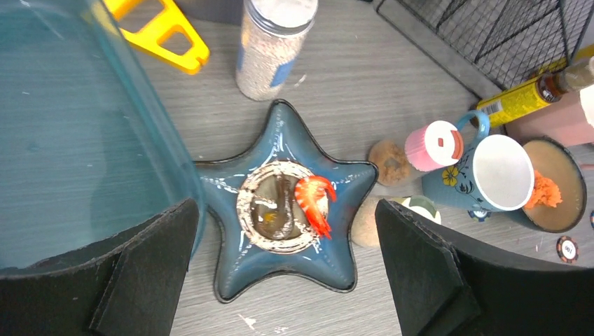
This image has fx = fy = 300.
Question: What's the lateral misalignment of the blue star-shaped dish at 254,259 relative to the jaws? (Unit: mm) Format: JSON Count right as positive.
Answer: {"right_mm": -42}

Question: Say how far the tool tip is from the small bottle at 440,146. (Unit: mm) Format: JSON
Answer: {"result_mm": 213}

